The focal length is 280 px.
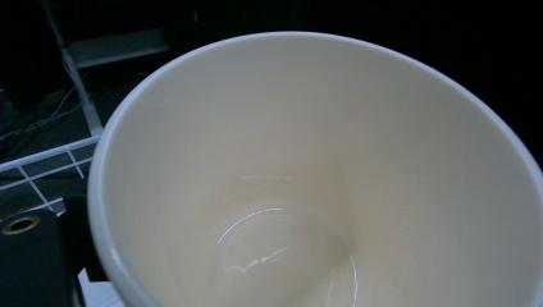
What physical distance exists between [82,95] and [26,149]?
1.349ft

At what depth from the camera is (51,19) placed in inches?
57.41

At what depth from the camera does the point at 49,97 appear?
1.76 meters

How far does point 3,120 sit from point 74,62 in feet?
1.72

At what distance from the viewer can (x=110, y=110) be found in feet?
5.58

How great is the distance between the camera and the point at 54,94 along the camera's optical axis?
1.79 meters

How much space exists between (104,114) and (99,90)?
0.30m

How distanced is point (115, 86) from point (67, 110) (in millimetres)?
351

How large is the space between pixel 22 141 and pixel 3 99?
41.8 cm

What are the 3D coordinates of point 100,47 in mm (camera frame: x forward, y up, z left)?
(1621, 623, 1006)

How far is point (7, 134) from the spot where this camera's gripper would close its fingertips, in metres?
1.98

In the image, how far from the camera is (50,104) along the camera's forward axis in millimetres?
1718

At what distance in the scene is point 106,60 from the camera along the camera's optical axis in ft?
5.41

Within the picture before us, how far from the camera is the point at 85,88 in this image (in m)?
1.63

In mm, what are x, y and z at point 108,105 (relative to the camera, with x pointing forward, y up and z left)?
(1736, 303, 1027)

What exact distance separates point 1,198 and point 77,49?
87.5 centimetres

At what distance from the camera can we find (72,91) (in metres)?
1.73

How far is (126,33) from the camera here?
5.680 feet

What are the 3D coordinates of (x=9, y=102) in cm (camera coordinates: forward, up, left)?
(166.5, 30.7, 158.0)
